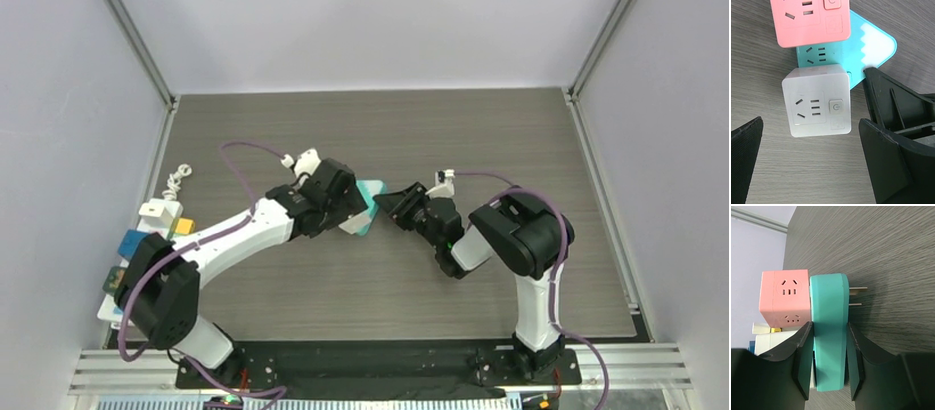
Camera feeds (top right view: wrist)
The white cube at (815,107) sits 1.5 cm from the gripper's fingertips.
